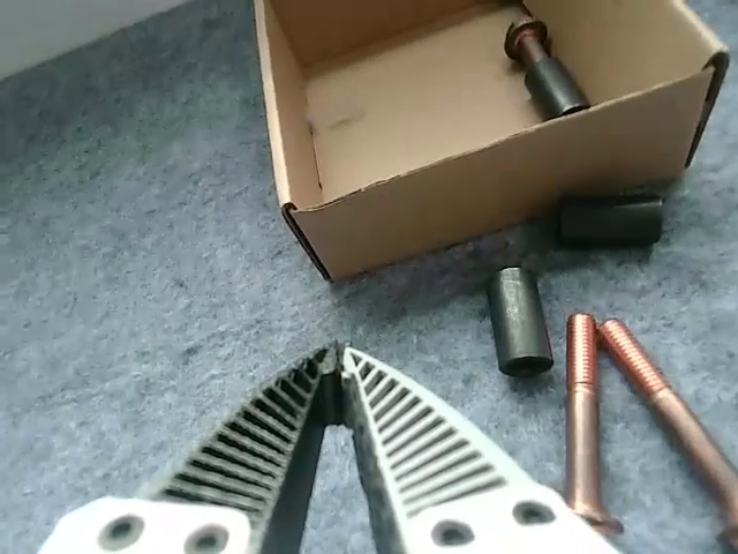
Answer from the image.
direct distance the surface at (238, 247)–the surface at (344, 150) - 3 inches
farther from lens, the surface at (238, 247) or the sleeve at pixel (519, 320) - The surface at (238, 247)
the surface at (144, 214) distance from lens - 11 inches
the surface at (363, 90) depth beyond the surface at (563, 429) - 4 inches
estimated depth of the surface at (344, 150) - 10 inches
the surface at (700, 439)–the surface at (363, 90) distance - 8 inches
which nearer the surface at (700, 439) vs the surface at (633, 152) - The surface at (700, 439)
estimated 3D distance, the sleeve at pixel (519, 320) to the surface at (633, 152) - 3 inches
